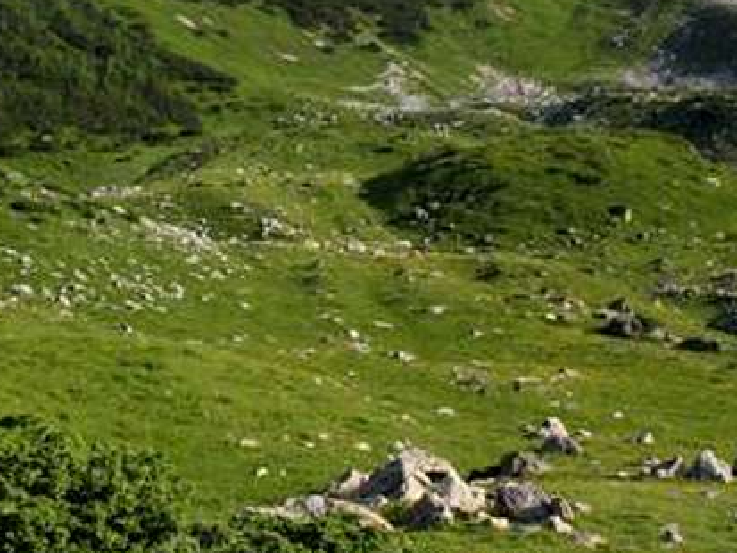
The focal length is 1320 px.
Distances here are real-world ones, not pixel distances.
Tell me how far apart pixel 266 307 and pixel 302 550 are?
3972 centimetres

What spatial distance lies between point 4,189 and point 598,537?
3410cm

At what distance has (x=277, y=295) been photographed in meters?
51.5

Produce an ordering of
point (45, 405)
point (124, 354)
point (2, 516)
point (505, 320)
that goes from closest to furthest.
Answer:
point (2, 516), point (45, 405), point (124, 354), point (505, 320)

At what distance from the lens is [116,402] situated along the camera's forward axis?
30184mm

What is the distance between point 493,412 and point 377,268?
71.8 feet

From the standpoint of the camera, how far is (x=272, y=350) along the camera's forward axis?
140 feet

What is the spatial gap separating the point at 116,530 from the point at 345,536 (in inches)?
72.3

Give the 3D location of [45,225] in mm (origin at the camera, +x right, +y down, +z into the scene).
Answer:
(-12307, -1931, 49085)

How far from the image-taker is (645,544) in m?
23.9

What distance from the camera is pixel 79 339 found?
34.8 m

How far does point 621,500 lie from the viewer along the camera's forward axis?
27.7m

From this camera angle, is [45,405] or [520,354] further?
[520,354]

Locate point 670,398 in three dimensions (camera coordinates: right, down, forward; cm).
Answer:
(951, 389, 4375)

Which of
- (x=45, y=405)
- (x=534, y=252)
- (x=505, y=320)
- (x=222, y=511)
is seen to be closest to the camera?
(x=222, y=511)

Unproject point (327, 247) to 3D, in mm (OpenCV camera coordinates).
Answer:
(-2111, -1472, 65874)

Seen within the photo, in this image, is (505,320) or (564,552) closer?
(564,552)

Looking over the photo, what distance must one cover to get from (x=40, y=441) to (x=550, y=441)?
2393 centimetres

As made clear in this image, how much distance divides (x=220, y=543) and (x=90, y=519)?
1.07 meters

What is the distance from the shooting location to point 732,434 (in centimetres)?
3998

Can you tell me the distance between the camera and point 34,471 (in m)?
10.7

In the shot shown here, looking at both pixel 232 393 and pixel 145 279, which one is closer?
pixel 232 393

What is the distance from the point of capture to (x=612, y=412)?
40624 mm
